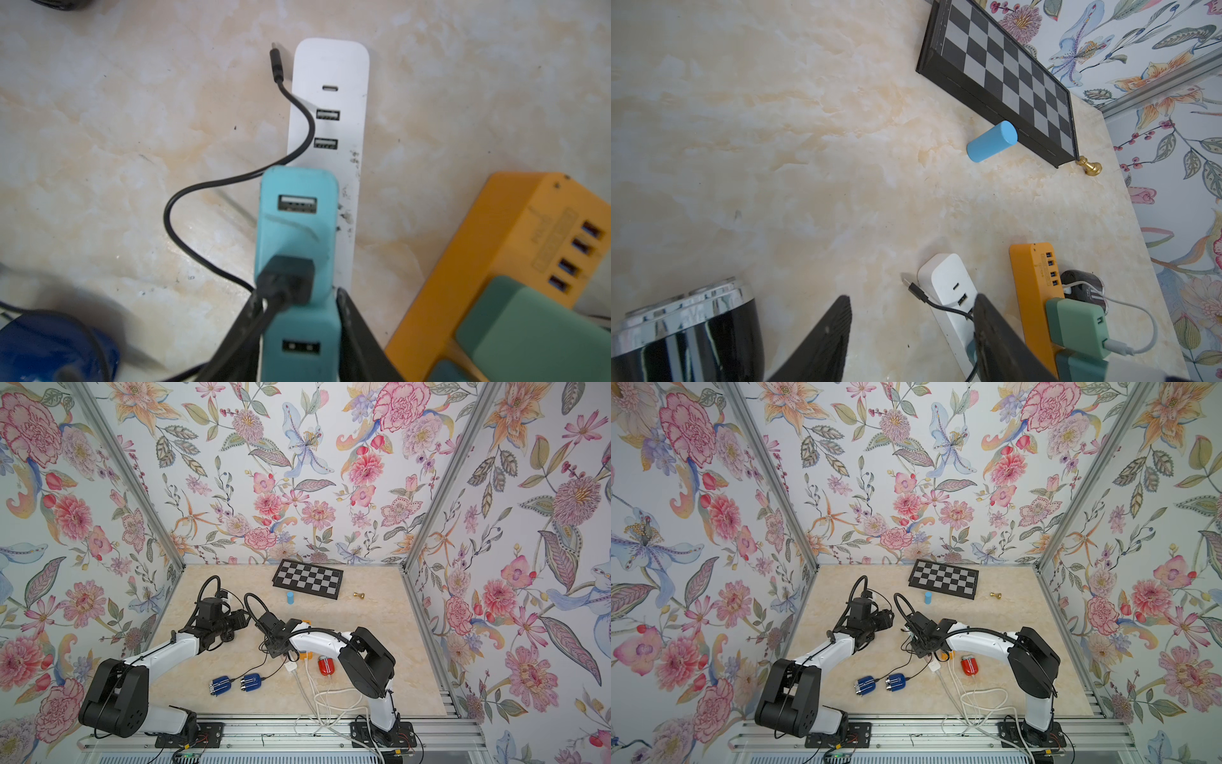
### Do the fingers need to come up or go down in the wrist cam's view to aim at the black electric shaver near column 687, row 334?
down

### How far do the fingertips need to slide left or right to match up with the black electric shaver near column 687, row 334? Round it. Say it as you would aloud.
left by eleven centimetres

